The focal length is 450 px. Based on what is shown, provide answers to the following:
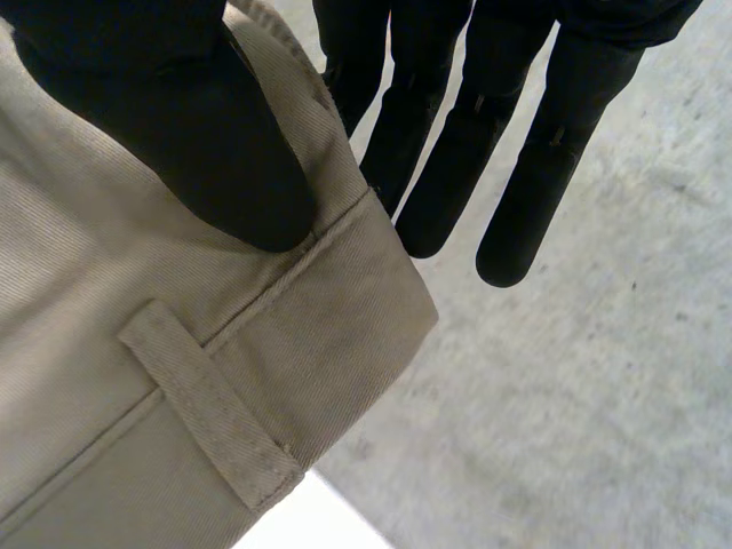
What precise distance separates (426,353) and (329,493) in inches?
9.04

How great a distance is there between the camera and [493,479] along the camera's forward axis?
556 millimetres

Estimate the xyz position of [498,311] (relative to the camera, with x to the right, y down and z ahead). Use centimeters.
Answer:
(17.0, 5.1, 56.4)

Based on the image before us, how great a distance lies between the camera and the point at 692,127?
50.5cm

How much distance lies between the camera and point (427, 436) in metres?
0.585

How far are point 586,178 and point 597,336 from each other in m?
0.189

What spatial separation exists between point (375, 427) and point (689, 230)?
0.445 metres

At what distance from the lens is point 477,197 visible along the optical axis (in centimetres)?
58.2

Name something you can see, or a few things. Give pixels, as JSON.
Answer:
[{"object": "cloth", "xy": [138, 379]}]

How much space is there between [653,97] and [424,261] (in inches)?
12.94

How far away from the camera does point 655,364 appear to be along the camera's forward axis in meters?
0.505

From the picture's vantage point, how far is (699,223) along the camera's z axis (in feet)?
1.632

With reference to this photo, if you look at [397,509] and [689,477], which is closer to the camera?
[689,477]

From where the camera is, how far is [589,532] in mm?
518

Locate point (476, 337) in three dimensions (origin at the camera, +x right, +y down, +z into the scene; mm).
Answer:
(145, 85, 571)

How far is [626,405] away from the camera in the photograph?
1.683ft
